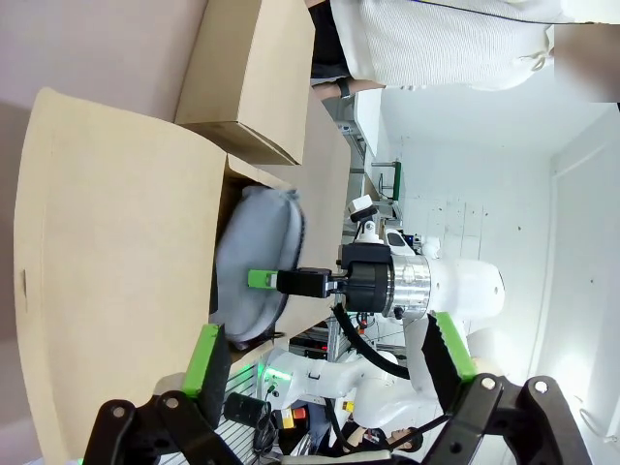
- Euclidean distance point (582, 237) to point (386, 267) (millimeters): 2892
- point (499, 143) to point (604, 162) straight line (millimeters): 1166
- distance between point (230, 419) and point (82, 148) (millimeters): 837
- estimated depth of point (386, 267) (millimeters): 430
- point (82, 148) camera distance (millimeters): 180
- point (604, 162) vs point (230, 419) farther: point (604, 162)
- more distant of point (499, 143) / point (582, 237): point (499, 143)
